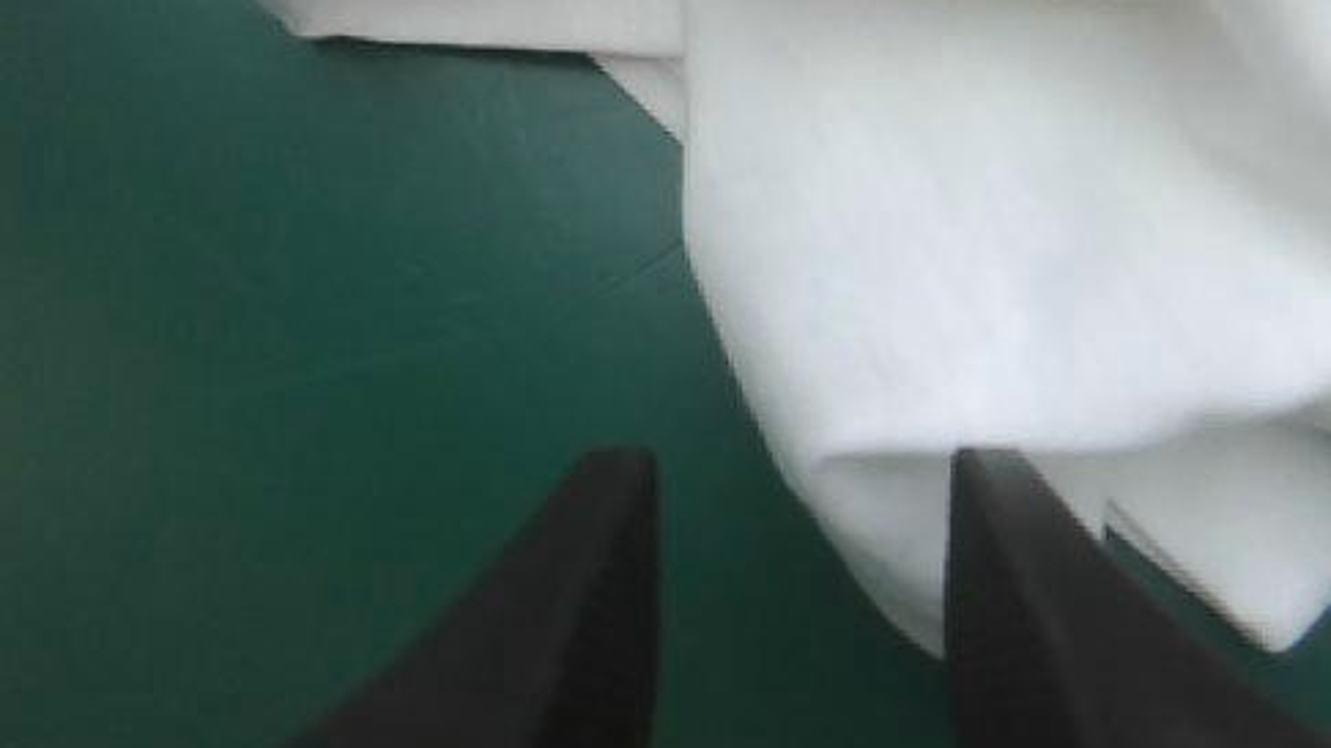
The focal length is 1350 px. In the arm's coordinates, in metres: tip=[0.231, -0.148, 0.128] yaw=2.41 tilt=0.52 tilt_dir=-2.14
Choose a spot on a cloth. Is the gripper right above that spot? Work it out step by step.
Cloth: pixel (1148, 78)
Spot straight below the gripper: (841, 507)
Error right in the image ≈ 0.038 m
Error up in the image ≈ 0.049 m
Image right, in the arm's axes = (cos(yaw), sin(yaw)) = (cos(2.41), sin(2.41)) = (-0.744, 0.668)
Image up, in the arm's axes = (-sin(yaw), cos(yaw)) = (-0.668, -0.744)
Move = error right × image right + error up × image up = 0.038 × (-0.744, 0.668) + 0.049 × (-0.668, -0.744) = (-0.061, -0.011) m
New position = tip + move = (0.231, -0.148) + (-0.061, -0.011) = (0.170, -0.159) m
Distance to move = √((-0.061)² + (-0.011)²) = 0.062 m
Lined up (within 0.02 m)? 0.062 ≥ 0.02, so no
